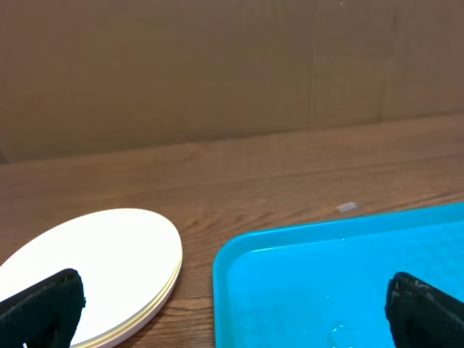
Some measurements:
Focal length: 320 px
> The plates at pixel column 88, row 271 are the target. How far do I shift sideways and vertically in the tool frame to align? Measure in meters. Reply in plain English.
The alignment correction needed for the plates at pixel column 88, row 271 in gripper coordinates is 0.157m to the left and 0.166m down.
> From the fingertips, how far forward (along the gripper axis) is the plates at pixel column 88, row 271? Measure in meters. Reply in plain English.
Depth-wise, along the approach, the plates at pixel column 88, row 271 lie in front of the fingers by 0.183m.
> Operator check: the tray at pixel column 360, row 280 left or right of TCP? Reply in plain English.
Compared with the jaws, the tray at pixel column 360, row 280 is off to the right.
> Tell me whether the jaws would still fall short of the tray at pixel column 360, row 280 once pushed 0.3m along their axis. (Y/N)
N
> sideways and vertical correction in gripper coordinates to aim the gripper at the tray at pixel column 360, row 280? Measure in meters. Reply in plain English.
In the gripper's own frame, pointing the fingers straight at the tray at pixel column 360, row 280 calls for a shift of 0.117m to the right and 0.146m down.
